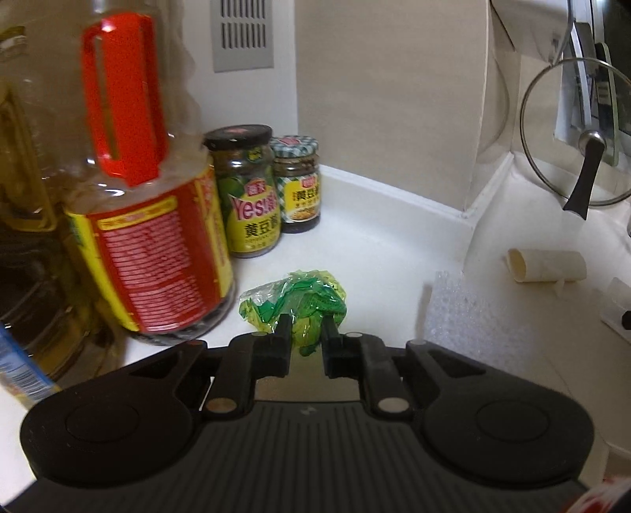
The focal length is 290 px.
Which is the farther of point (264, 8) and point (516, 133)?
point (516, 133)

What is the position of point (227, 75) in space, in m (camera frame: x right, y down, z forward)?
(-0.085, -0.184, 0.263)

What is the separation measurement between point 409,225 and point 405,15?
0.709 feet

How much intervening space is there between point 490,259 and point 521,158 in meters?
0.412

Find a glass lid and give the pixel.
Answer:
(568, 130)

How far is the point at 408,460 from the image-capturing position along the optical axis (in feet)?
0.139

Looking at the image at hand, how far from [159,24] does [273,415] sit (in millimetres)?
186

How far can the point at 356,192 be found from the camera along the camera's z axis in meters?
0.328

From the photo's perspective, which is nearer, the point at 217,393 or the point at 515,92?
the point at 217,393

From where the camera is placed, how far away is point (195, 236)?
0.175m

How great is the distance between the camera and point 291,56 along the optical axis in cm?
30.7

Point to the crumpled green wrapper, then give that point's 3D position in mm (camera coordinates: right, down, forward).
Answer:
(296,300), at (-6, 26, 154)

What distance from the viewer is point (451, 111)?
221 mm

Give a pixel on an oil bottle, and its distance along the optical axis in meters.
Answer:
[154,237], 0.153 meters

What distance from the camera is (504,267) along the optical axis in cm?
27.7

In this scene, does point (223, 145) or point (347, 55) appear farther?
point (347, 55)

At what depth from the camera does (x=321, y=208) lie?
37.4cm

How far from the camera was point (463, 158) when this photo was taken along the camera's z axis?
0.770 feet

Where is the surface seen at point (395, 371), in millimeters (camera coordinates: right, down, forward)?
(24, 34, 75)

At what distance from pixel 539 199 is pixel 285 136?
505 mm
